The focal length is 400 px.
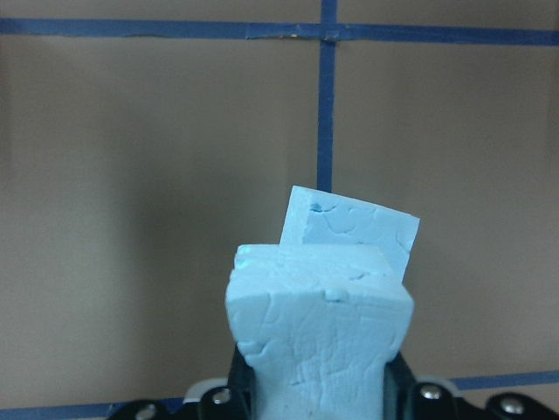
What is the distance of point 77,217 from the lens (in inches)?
9.86

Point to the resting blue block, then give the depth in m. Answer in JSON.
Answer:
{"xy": [357, 233], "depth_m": 0.204}

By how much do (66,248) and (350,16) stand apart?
0.228 meters

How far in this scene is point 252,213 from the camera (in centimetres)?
26.1

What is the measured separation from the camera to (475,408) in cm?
10.3

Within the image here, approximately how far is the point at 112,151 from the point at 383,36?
0.183m

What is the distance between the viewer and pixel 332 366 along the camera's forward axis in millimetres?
134

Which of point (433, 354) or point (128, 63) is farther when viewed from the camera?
point (433, 354)

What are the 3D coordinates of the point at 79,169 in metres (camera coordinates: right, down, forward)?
(-0.125, -0.024, 0.247)

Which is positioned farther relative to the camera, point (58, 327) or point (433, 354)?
point (433, 354)

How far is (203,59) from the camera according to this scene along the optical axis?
0.245 meters

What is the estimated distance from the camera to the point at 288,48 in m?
0.249

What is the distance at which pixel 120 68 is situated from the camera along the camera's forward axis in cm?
24.1

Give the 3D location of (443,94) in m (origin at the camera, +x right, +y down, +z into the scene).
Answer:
(0.104, -0.074, 0.262)

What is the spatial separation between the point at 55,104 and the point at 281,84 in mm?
136

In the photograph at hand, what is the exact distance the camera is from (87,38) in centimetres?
23.7

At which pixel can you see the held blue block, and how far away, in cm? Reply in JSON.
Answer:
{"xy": [319, 332], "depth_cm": 13.2}

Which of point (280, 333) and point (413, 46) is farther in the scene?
point (413, 46)

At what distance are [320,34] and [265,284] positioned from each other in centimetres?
17.8
